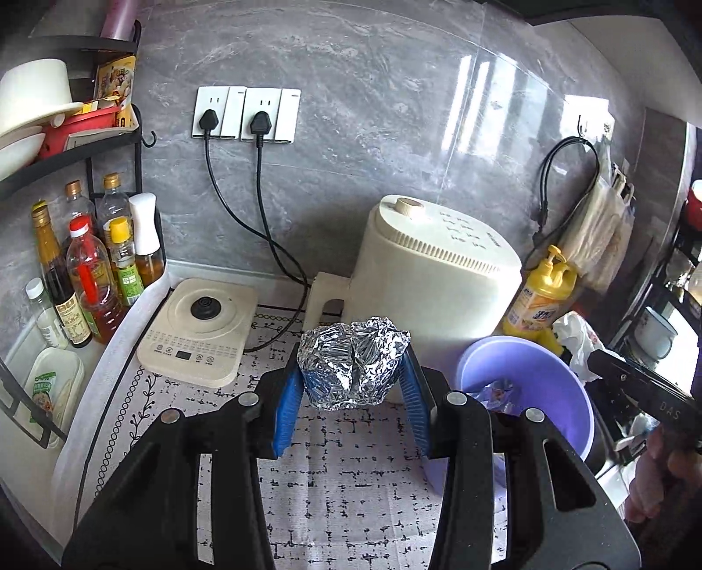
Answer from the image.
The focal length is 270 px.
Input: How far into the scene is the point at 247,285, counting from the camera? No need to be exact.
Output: That's 20 inches.
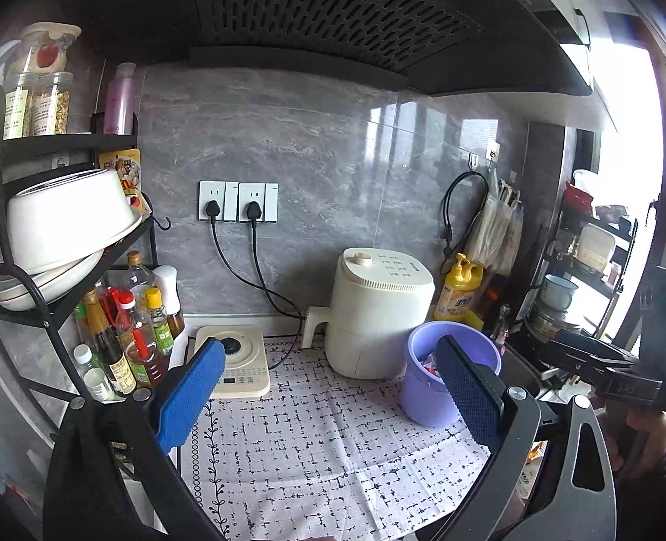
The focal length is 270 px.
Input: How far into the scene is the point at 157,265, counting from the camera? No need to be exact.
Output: That's 20 inches.
